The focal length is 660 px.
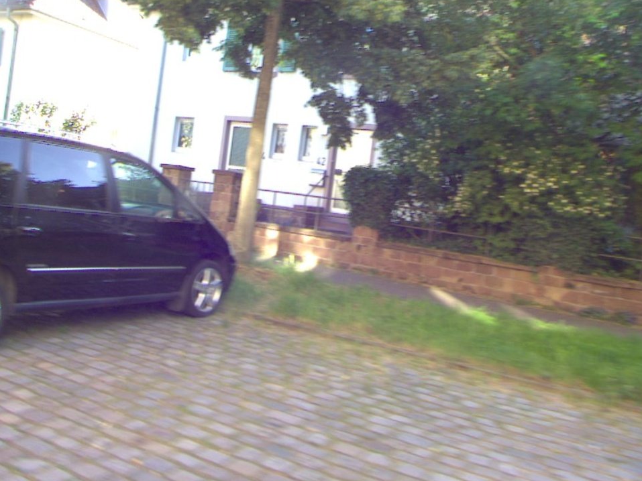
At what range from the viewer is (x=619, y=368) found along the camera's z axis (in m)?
6.22

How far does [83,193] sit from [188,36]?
7.48ft

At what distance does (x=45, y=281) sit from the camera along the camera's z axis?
5.33 metres

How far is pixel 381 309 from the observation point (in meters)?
8.29

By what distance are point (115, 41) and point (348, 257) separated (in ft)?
58.4

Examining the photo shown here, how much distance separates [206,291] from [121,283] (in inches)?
53.8

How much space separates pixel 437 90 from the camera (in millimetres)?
10076

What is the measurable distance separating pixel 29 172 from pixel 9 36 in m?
21.5

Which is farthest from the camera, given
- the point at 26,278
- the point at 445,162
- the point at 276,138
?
the point at 276,138

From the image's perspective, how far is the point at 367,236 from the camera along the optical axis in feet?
41.1

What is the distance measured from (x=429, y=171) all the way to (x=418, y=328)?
4.76 metres

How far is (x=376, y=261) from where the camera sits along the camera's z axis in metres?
12.4

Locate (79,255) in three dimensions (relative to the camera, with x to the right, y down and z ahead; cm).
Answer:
(-207, 12, 553)

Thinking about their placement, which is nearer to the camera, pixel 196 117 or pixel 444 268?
pixel 444 268

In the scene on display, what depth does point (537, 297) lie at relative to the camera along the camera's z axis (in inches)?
440

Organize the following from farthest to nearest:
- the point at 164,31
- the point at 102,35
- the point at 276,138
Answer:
1. the point at 102,35
2. the point at 276,138
3. the point at 164,31

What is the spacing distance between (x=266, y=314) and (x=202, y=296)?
0.78 m

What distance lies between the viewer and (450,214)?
465 inches

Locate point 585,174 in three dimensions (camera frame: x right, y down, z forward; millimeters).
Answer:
(4088, -997, 10568)

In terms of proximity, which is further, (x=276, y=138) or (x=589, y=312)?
(x=276, y=138)

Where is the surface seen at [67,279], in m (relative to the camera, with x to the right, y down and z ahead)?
(-2.14, 0.32, 5.46)

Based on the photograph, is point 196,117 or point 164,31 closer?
point 164,31

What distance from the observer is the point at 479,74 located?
10478 millimetres
